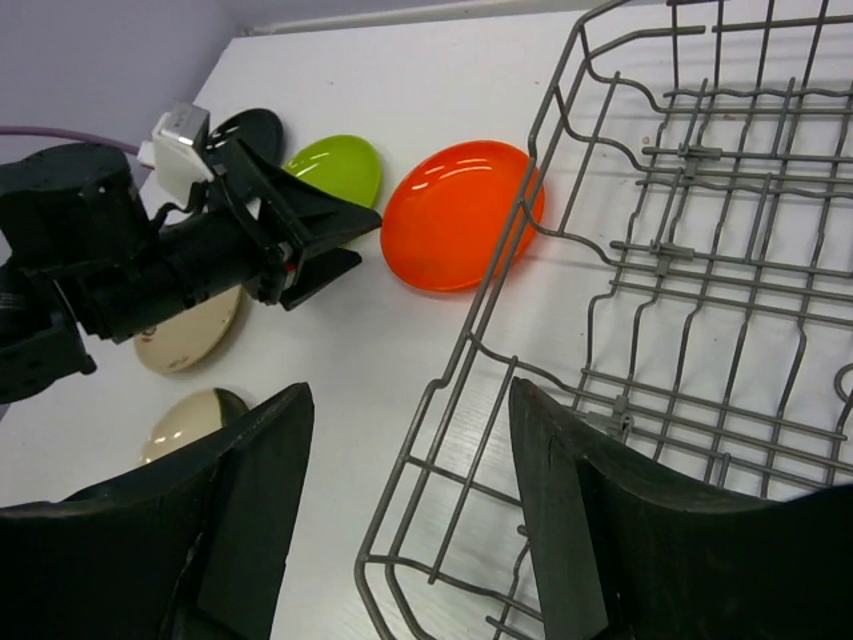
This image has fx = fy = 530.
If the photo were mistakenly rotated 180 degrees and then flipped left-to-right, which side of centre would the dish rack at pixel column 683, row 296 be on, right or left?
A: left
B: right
B
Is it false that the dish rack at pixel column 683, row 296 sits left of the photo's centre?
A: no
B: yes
B
